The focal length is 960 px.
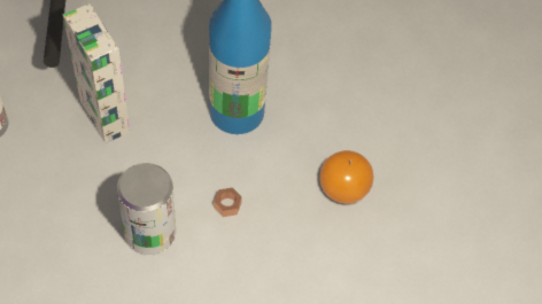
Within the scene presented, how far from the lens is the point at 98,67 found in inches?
45.24

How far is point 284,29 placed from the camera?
1.408m

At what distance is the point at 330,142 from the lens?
51.47 inches

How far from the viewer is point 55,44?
128.5 cm

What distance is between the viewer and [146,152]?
4.214 ft

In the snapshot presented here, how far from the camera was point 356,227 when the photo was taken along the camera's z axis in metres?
1.241

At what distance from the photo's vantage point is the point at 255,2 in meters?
1.126

